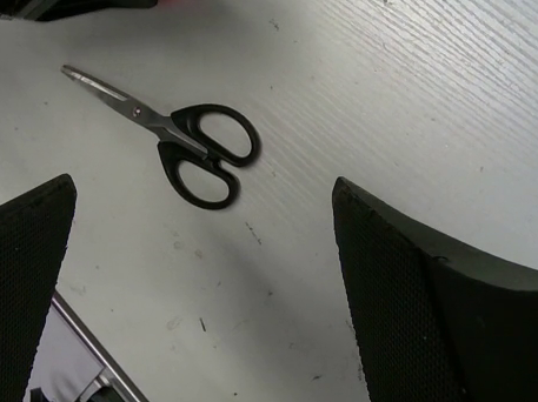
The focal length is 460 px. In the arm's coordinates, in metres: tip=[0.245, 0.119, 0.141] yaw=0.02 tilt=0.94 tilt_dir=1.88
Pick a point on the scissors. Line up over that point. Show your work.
Scissors: at (183, 141)
Where the gripper would land: (292, 163)
Error right in the image ≈ -0.069 m
Error up in the image ≈ 0.011 m
Image right, in the arm's axes = (cos(yaw), sin(yaw)) = (cos(0.02), sin(0.02)) = (1.000, 0.020)
Image up, in the arm's axes = (-sin(yaw), cos(yaw)) = (-0.020, 1.000)
Move = error right × image right + error up × image up = -0.069 × (1.000, 0.020) + 0.011 × (-0.020, 1.000) = (-0.069, 0.010) m
Goal = tip + move = (0.245, 0.119) + (-0.069, 0.010) = (0.176, 0.129) m
Length of the move = √((-0.069)² + 0.010²) = 0.070 m
Lined up already (within 0.02 m)? 0.070 ≥ 0.02, so no
